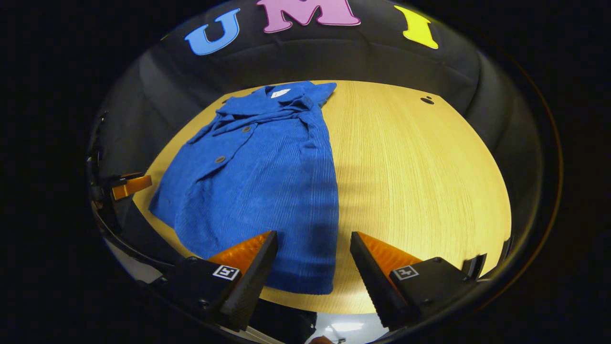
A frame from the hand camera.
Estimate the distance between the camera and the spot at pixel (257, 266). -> ~0.082 m
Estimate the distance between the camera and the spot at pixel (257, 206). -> ~0.197 m
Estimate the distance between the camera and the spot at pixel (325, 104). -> ~0.372 m
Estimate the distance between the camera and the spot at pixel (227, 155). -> ~0.269 m
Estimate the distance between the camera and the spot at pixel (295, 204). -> ~0.190 m
